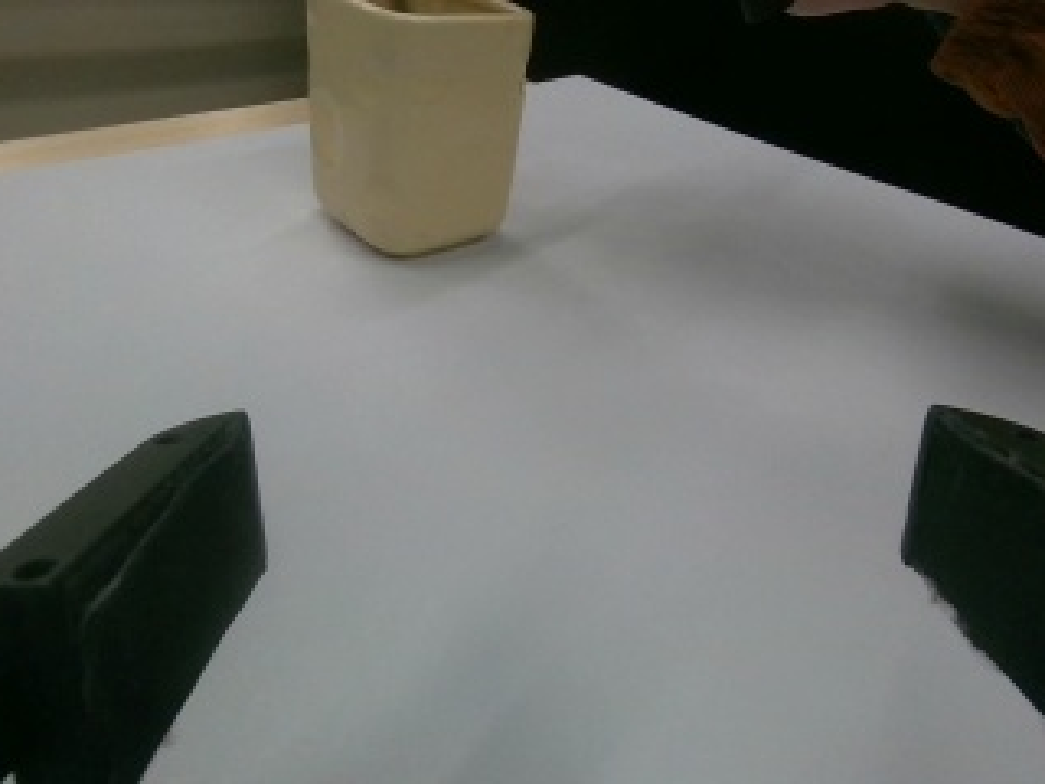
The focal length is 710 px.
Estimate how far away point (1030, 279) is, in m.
0.44
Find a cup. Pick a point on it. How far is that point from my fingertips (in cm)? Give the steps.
Where the fingertips would meet: at (573, 439), depth ≈ 11.4 cm
Cup: at (419, 125), depth ≈ 30.5 cm
Ahead = object depth − fingertip depth = 30.5 − 11.4 = 19.1 cm
Right of the fingertips ≈ -5.0 cm
Down from the fingertips ≈ -12.3 cm
Distance = √(ahead² + right² + down²) = √(19.1² + (-5.0)² + (-12.3)²) = 23.3 cm
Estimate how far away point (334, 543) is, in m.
0.21
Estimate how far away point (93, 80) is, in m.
1.32
